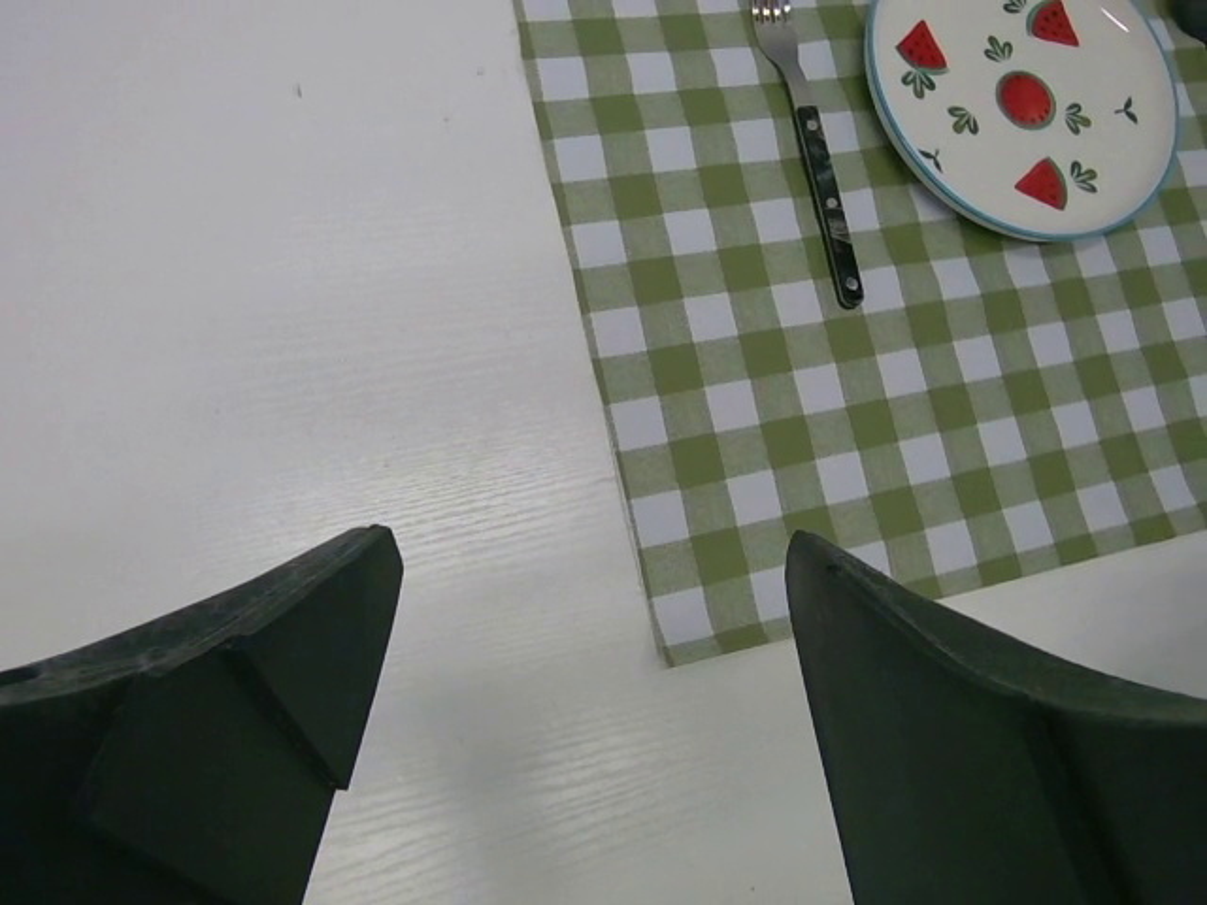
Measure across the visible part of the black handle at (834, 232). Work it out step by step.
True span ~ 11.6 cm
Edge pixels: (803, 106), (853, 305)
Span in pixels = sqrt((853 - 803)**2 + (305 - 106)**2) = 205 px
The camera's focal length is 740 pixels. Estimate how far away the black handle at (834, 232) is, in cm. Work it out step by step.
Depth = focal length * true span / span in pixels = 740 * 11.6 / 205 = 41.9 cm
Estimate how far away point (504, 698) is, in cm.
33.0
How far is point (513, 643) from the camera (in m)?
0.336
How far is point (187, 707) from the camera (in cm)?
7.7
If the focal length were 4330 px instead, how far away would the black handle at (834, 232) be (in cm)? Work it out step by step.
Depth = focal length * true span / span in pixels = 4330 * 11.6 / 205 = 245.0 cm
